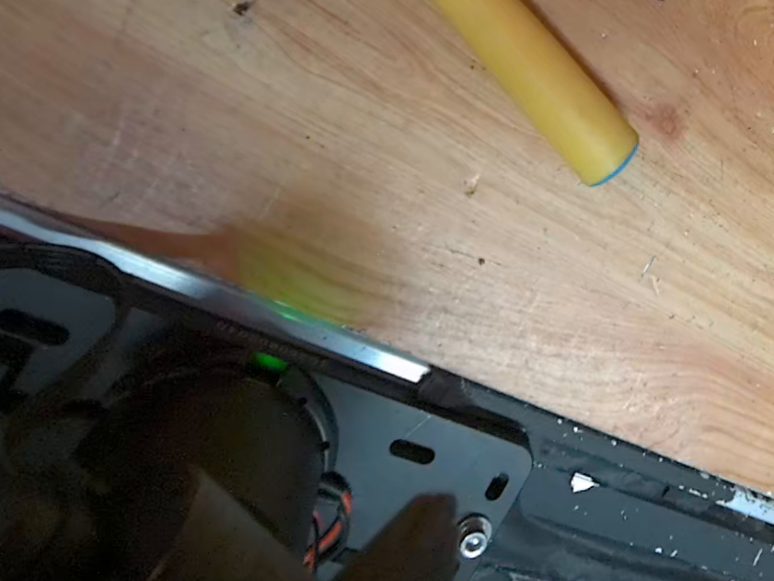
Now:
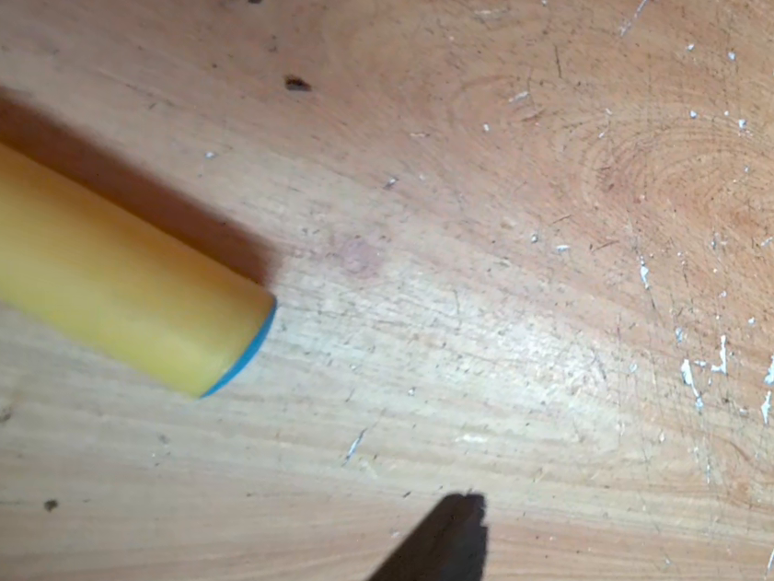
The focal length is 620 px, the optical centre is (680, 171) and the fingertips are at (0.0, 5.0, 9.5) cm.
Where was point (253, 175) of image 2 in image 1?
[623, 53]
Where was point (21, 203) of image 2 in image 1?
[535, 37]
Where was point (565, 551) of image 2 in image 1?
[765, 401]
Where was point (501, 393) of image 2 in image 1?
[740, 250]
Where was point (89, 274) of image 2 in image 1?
[561, 86]
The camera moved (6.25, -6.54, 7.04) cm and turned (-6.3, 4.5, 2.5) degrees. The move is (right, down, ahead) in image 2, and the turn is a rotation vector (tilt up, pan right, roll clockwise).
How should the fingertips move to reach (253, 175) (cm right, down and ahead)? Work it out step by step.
Same point in image 1: (623, 53)
Lens distortion: small
Corrected for the turn = (623, 53) rotated by (6.3, -4.5, -2.5) degrees = (564, -17)
Disparity in x = 564 - 253 = 311 px
Pixels from centre = 564 - 680 = -116 px
Depth = (focal length × move right - pixels from centre × move ahead) / disparity = (620 × 6.25 - (-116) × 7.04) / 311 = (3875 - (-816.64)) / 311 = 4691.64 / 311 = 15.1 cm
Right of the camera = (x - centre x) × depth / focal length = (253 - 680) × 15.1 / 620 = -10.4 cm
Down from the camera = (y - centre y) × depth / focal length = (175 - 171) × 15.1 / 620 = 0.1 cm
Offset = (right, down, depth) - fingertips = (-10.4, 0.1, 15.1) - (0.0, 5.0, 9.5) = (-10.4, -4.9, 5.6) cm
Is that point where the fingertips would close? no
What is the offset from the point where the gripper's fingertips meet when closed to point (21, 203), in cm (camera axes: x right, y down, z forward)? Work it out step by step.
Same point in image 1: (535, 37)
Lens distortion: small
Corrected for the turn = (535, 37) rotated by (6.3, -4.5, -2.5) degrees = (470, -32)
Disparity in x = 470 - 21 = 449 px
Pixels from centre = 470 - 680 = -210 px
Depth = (focal length × move right - pixels from centre × move ahead) / disparity = (620 × 6.25 - (-210) × 7.04) / 449 = (3875 - (-1478.4)) / 449 = 5353.4 / 449 = 11.9 cm
Right of the camera = (x - centre x) × depth / focal length = (21 - 680) × 11.9 / 620 = -12.6 cm
Down from the camera = (y - centre y) × depth / focal length = (203 - 171) × 11.9 / 620 = 0.6 cm
Offset = (right, down, depth) - fingertips = (-12.6, 0.6, 11.9) - (0.0, 5.0, 9.5) = (-12.6, -4.4, 2.4) cm
Is that point where the fingertips would close? no
